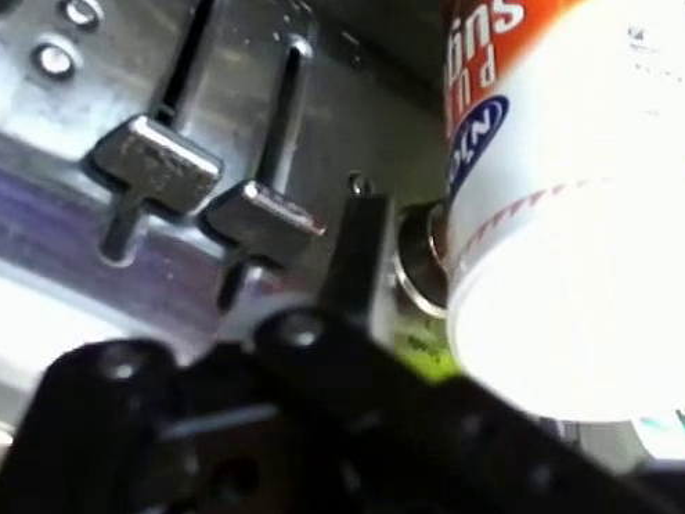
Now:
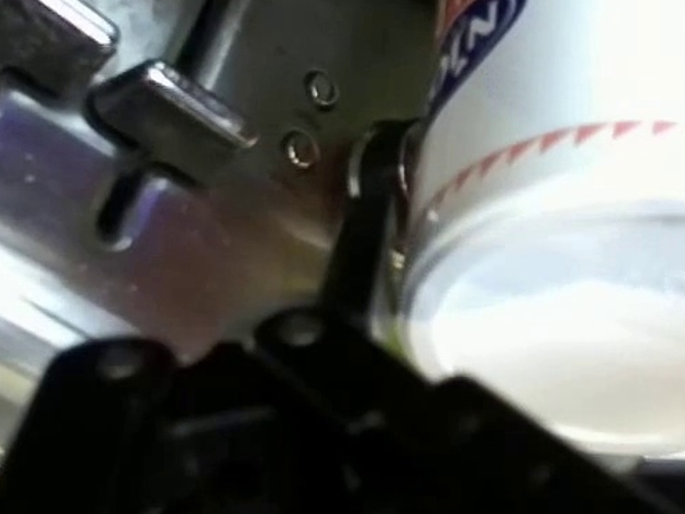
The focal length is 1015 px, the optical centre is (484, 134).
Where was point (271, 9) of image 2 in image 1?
[316, 129]
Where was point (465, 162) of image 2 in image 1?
[478, 224]
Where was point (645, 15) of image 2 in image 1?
[589, 108]
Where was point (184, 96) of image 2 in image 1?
[270, 203]
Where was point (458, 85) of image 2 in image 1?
[469, 170]
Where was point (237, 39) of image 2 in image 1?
[295, 156]
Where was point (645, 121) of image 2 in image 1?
[594, 179]
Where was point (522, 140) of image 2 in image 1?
[515, 201]
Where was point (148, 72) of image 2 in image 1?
[244, 189]
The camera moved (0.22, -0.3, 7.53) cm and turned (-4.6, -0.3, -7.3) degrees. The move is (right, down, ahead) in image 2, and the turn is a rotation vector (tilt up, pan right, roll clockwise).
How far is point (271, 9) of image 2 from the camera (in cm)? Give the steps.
Same point in image 1: (316, 129)
Lens distortion: small
Corrected for the turn = (316, 129) rotated by (4.6, 0.3, 7.3) degrees = (328, 26)
Parallax in x = 328 - 271 = 57 px
Pixels from centre = 328 - 484 = -156 px
Depth = (focal length × move right - pixels from centre × move ahead) / parallax = (1015 × 0.22 - (-156) × 7.53) / 57 = (223.3 - (-1174.68)) / 57 = 1397.98 / 57 = 24.5 cm
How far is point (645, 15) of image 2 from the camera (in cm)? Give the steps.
Same point in image 1: (589, 108)
Lens distortion: small
Corrected for the turn = (589, 108) rotated by (4.6, 0.3, 7.3) degrees = (603, 40)
Parallax in x = 603 - 645 = -42 px
Pixels from centre = 603 - 484 = 119 px
Depth = (focal length × move right - pixels from centre × move ahead) / parallax = (1015 × 0.22 - 119 × 7.53) / (-42) = (223.3 - 896.07) / (-42) = -672.77 / (-42) = 16.0 cm
